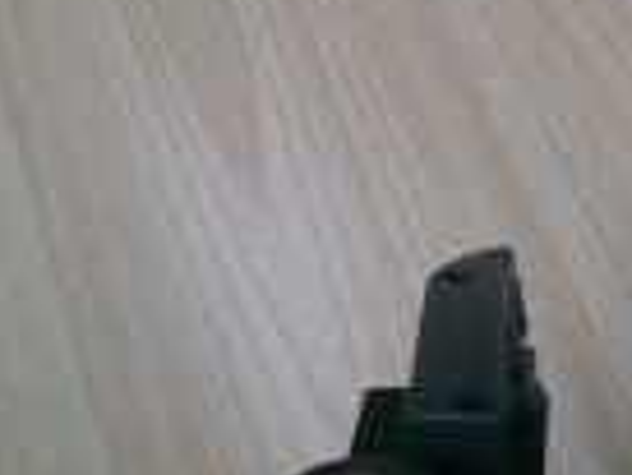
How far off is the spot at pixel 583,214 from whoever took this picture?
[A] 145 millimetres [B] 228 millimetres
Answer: A
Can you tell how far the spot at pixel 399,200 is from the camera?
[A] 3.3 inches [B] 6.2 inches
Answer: B
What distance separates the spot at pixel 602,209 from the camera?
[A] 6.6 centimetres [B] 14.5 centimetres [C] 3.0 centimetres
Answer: B
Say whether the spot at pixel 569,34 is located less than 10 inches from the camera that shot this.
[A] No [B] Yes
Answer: B
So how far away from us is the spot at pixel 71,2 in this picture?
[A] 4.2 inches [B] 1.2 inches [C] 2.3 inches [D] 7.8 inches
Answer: D
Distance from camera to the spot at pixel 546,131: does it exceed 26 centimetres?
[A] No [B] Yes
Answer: A
